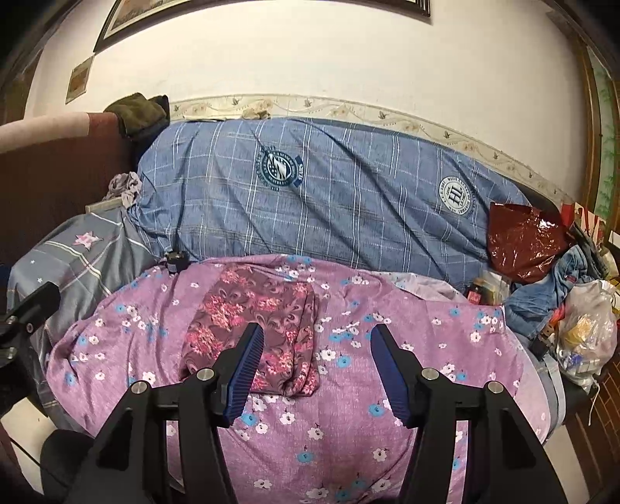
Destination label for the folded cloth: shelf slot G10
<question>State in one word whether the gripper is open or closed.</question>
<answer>Open</answer>
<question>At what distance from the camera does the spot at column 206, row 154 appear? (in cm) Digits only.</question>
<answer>62.5</answer>
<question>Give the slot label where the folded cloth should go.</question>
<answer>Shelf slot G10</answer>
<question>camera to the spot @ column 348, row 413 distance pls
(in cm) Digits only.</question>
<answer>29.0</answer>
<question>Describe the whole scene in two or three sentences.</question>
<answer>A piece of furniture against a pale wall is draped with a blue plaid cloth at the back and a purple floral cloth over the front, with a folded dark red patterned cloth lying on top. Bags, clothing and other items are piled up on the right, and framed items hang on the wall above. Two black gripper fingers reach in from the bottom of the view.</answer>
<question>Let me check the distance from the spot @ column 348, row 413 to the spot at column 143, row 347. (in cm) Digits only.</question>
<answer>35.8</answer>
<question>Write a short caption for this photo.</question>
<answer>A robot gripper faces a folded patterned cloth on furniture covered with floral and plaid fabric.</answer>
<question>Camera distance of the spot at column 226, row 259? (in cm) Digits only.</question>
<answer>63.8</answer>
